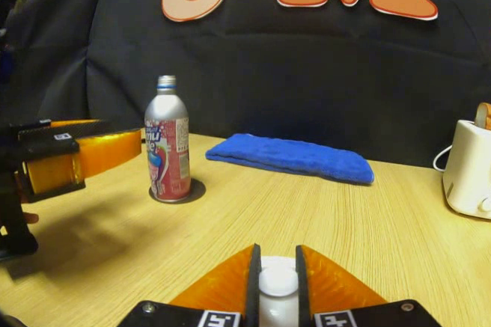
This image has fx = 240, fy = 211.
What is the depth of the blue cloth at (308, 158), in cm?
53.1
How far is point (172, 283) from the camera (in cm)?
18.1
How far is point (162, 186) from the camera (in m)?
0.319
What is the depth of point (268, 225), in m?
0.297
